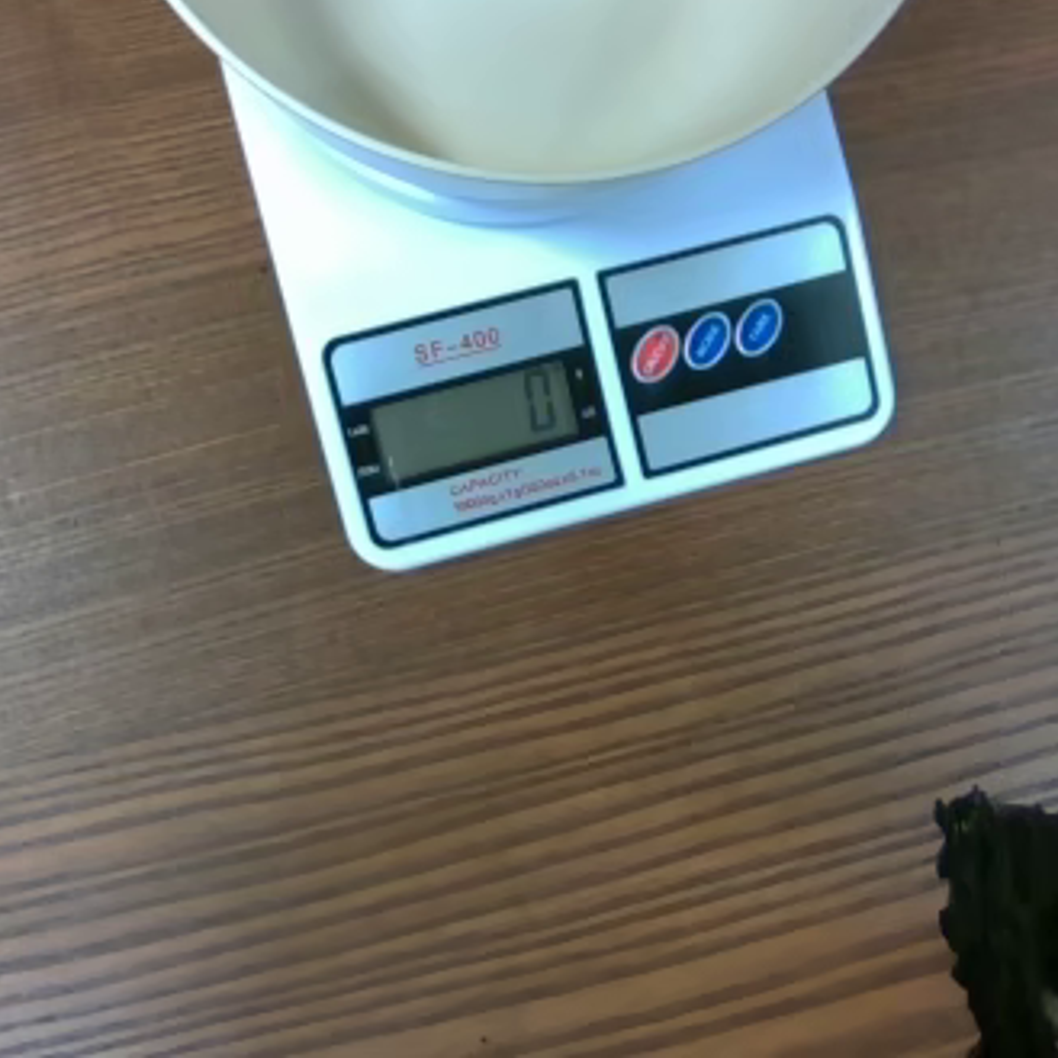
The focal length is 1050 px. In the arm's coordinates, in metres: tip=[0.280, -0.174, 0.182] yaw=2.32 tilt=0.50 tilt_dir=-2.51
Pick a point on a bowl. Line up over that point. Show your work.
Bowl: pixel (519, 33)
Where the gripper would land: (438, 630)
Error right in the image ≈ 0.017 m
Error up in the image ≈ 0.149 m
Image right, in the arm's axes = (cos(yaw), sin(yaw)) = (cos(2.32), sin(2.32)) = (-0.681, 0.732)
Image up, in the arm's axes = (-sin(yaw), cos(yaw)) = (-0.732, -0.681)
Move = error right × image right + error up × image up = 0.017 × (-0.681, 0.732) + 0.149 × (-0.732, -0.681) = (-0.121, -0.089) m
New position = tip + move = (0.280, -0.174) + (-0.121, -0.089) = (0.159, -0.263) m
Distance to move = √((-0.121)² + (-0.089)²) = 0.150 m
Lined up to begin with (within 0.02 m)? 0.150 ≥ 0.02, so no
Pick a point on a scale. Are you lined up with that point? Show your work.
Scale: pixel (599, 384)
Where the gripper would land: (438, 630)
Error right in the image ≈ 0.040 m
Error up in the image ≈ 0.067 m
Image right, in the arm's axes = (cos(yaw), sin(yaw)) = (cos(2.32), sin(2.32)) = (-0.681, 0.732)
Image up, in the arm's axes = (-sin(yaw), cos(yaw)) = (-0.732, -0.681)
Move = error right × image right + error up × image up = 0.040 × (-0.681, 0.732) + 0.067 × (-0.732, -0.681) = (-0.076, -0.016) m
New position = tip + move = (0.280, -0.174) + (-0.076, -0.016) = (0.204, -0.190) m
Distance to move = √((-0.076)² + (-0.016)²) = 0.078 m
Lined up (within 0.02 m)? 0.078 ≥ 0.02, so no
